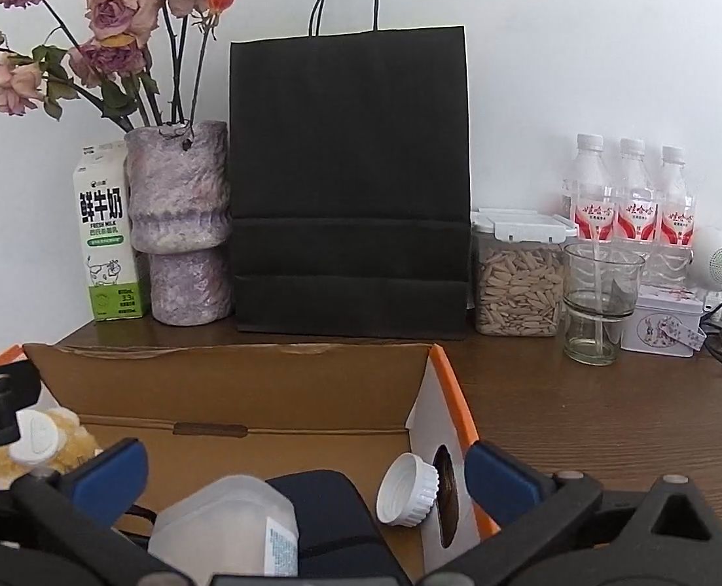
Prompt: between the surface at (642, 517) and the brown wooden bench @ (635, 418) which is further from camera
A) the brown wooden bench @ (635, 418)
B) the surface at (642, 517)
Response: A

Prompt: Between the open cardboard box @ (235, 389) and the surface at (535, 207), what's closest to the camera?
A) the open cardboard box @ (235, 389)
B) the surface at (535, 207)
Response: A

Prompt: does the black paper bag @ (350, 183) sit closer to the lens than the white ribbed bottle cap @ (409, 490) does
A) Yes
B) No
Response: B

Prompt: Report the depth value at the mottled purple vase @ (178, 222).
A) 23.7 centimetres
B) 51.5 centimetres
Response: B

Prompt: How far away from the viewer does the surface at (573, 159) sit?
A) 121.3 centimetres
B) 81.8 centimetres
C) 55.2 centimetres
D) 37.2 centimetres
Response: C

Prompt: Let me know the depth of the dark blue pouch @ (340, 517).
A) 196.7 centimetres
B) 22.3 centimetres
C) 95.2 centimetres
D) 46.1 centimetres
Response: B

